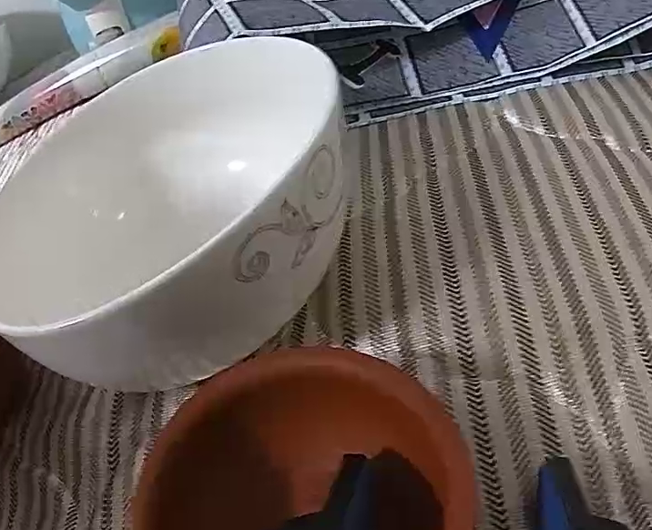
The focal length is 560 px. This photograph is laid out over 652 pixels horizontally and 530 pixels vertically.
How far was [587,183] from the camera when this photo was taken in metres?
0.172

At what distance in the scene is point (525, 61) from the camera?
0.710 feet

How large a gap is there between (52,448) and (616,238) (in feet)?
0.641

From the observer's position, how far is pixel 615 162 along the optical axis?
175 mm

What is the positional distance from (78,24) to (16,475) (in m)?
0.337

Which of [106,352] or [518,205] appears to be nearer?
[106,352]

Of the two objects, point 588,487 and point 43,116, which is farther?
point 43,116

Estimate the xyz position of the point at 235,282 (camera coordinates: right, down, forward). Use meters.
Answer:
(-0.019, 0.003, 0.118)

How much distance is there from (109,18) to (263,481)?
355mm

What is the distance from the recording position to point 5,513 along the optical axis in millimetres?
159

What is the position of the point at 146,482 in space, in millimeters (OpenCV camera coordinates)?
(-41, 45, 112)

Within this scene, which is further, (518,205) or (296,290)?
(518,205)

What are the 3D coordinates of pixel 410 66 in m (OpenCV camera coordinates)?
(0.033, -0.087, 0.232)

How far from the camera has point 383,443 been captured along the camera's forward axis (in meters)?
0.117

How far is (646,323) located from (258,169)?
12.7 cm

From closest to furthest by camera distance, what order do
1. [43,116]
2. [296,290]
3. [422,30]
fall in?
[296,290]
[422,30]
[43,116]

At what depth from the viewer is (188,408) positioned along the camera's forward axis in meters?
0.122

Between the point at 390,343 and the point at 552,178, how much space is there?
81 millimetres

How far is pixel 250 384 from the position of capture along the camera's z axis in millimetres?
123

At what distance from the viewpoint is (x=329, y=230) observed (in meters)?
0.141

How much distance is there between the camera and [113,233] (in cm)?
19.0

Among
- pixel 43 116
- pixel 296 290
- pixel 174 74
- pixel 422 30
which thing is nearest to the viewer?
pixel 296 290

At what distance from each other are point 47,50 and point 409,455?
59.7 centimetres
